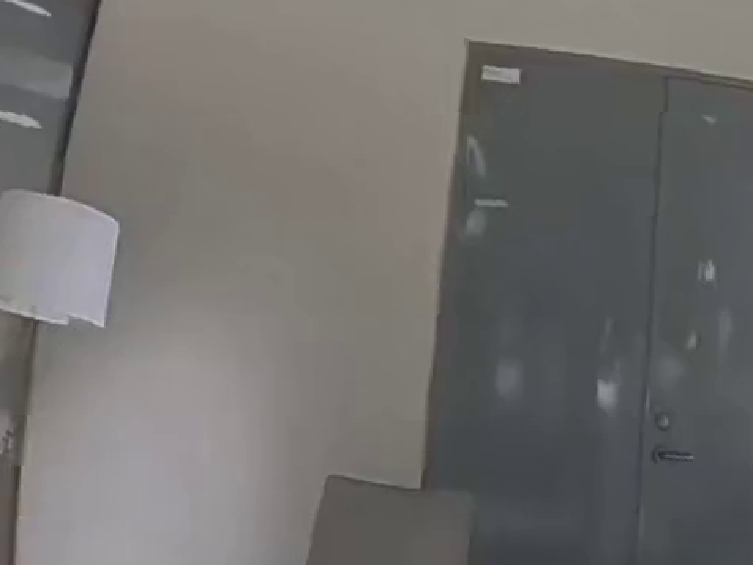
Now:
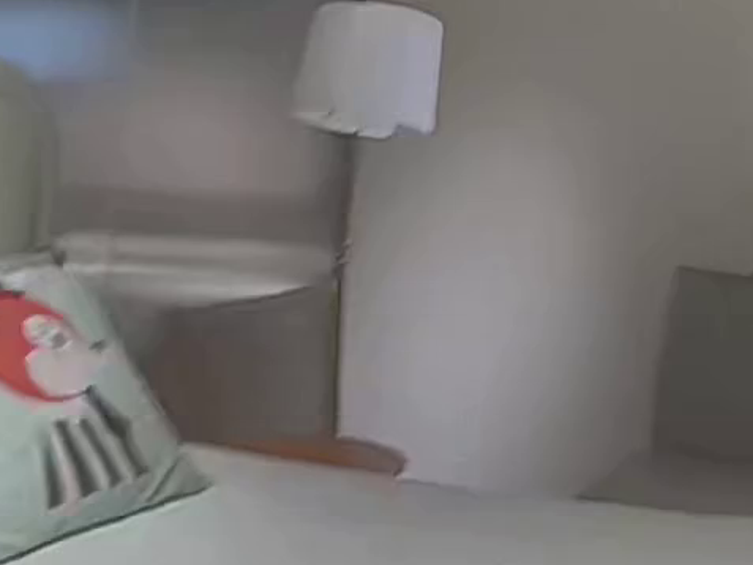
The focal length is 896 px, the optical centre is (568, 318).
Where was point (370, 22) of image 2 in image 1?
[50, 215]
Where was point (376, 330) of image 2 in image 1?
[48, 516]
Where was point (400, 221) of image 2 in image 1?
[74, 409]
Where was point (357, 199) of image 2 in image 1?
[37, 378]
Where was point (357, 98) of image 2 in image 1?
[34, 287]
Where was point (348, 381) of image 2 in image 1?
[20, 561]
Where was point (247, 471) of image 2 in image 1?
out of view
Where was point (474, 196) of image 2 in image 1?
[148, 388]
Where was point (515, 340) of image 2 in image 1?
[183, 534]
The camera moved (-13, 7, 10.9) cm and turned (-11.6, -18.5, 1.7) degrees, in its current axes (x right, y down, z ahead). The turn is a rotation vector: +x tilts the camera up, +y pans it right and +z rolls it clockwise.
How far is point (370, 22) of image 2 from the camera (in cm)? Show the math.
In image 1: (50, 215)
Lens distortion: too large to triangulate
Depth ≈ 210.1 cm
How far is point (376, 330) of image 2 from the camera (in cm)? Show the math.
In image 1: (48, 516)
Lens distortion: too large to triangulate
Depth ≈ 298.0 cm
